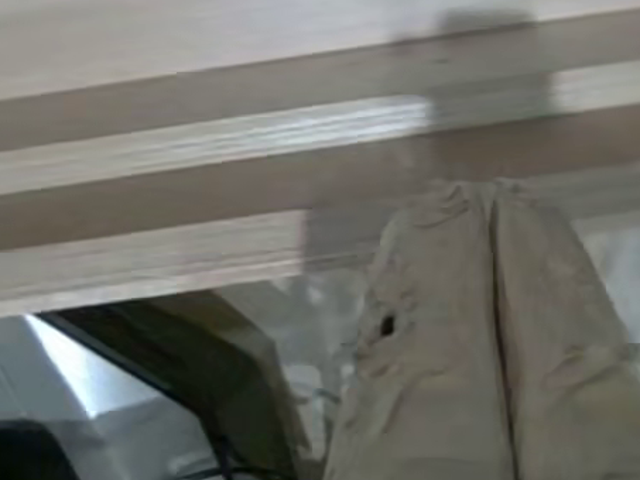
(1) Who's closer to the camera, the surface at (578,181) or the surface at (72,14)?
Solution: The surface at (578,181) is in front.
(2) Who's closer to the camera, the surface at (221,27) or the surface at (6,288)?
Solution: The surface at (6,288) is in front.
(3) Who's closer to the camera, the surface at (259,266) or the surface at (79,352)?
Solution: The surface at (259,266) is in front.
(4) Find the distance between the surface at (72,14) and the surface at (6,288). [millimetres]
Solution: They're about 212 mm apart.
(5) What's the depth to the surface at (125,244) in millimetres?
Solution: About 321 mm from the camera.
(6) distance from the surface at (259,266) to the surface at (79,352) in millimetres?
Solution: Around 301 mm, point to point.
